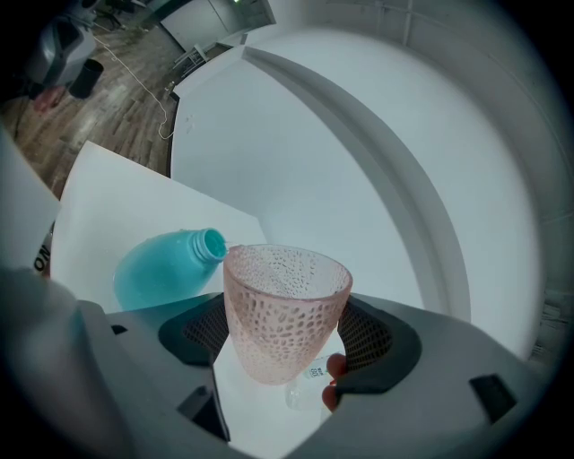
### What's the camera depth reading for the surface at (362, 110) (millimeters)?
507 millimetres.

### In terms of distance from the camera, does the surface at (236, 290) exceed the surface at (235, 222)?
No.

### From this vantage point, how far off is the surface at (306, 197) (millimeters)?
645 millimetres.

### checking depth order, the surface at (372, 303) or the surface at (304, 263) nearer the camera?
The surface at (372, 303).

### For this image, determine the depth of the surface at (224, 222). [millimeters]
362 millimetres.

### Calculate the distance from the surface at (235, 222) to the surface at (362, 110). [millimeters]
816 millimetres.

